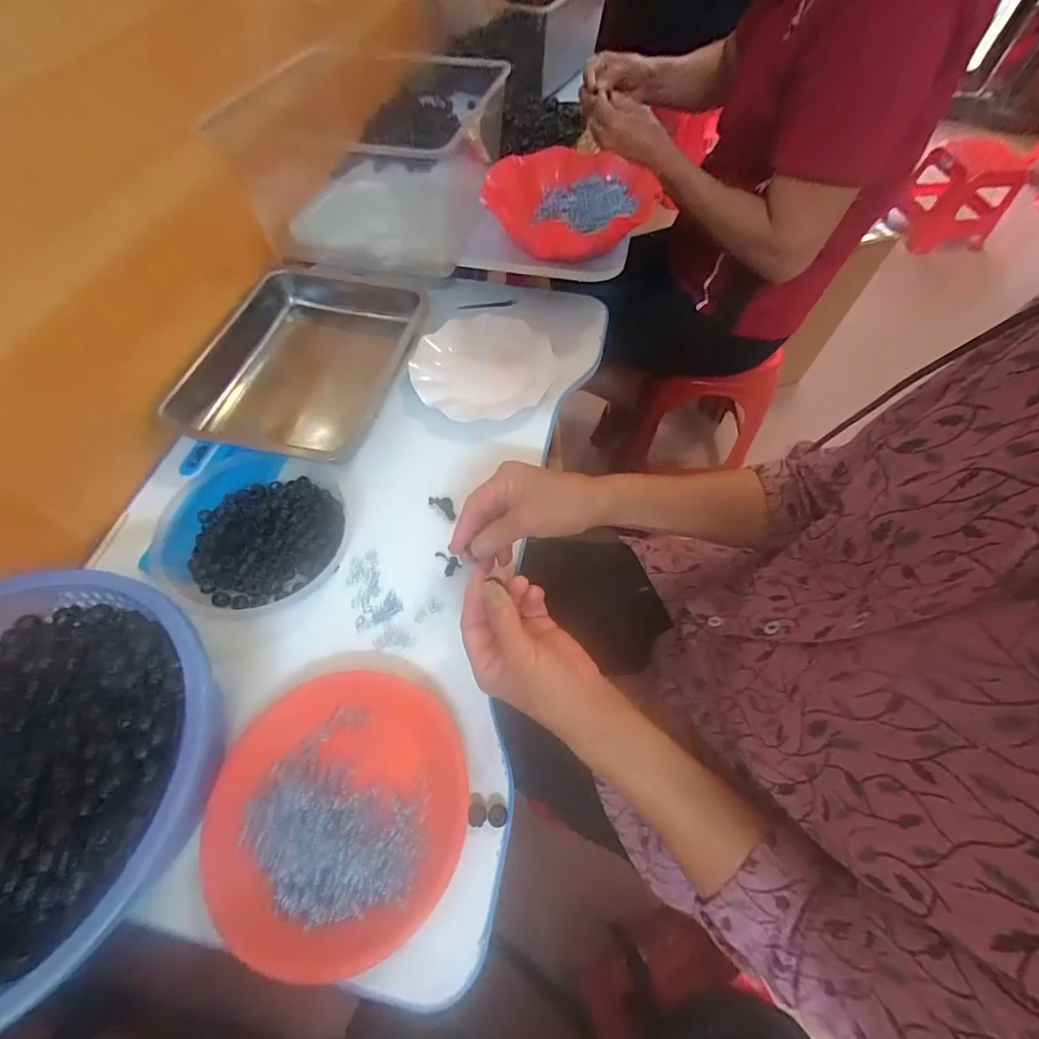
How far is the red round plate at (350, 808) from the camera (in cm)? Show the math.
Edge pixels: (336, 671), (336, 984)
True size ≈ 24.5 cm
Size in pixels = 984 - 671 = 313 px
Focal length ≈ 460 px
Depth = focal length × true size / size in pixels = 460 × 24.5 / 313 = 36.0 cm
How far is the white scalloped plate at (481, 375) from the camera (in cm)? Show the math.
Edge pixels: (407, 367), (556, 367)
True size ≈ 19.3 cm
Size in pixels = 556 - 407 = 149 px
Depth = focal length × true size / size in pixels = 460 × 19.3 / 149 = 59.6 cm
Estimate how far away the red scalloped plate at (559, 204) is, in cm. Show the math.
Edge pixels: (481, 195), (661, 195)
True size ≈ 24.4 cm
Size in pixels = 661 - 481 = 180 px
Depth = focal length × true size / size in pixels = 460 × 24.4 / 180 = 62.4 cm
